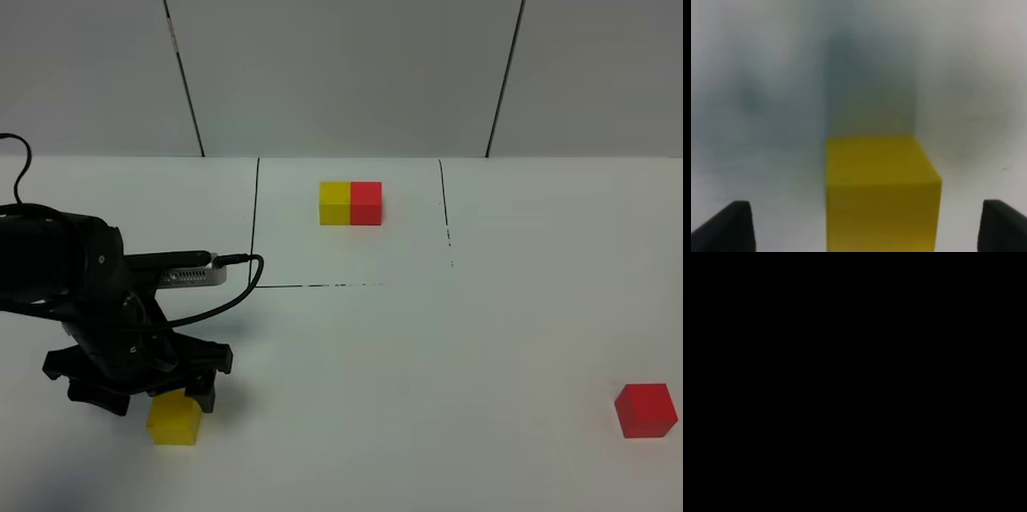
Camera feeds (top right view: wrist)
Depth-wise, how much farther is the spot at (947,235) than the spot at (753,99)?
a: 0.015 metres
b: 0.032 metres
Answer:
b
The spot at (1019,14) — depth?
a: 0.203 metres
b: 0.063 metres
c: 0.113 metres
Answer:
c
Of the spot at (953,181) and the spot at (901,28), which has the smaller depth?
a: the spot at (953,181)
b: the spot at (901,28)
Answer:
b
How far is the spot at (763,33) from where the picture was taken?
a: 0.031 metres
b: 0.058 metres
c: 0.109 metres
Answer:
c
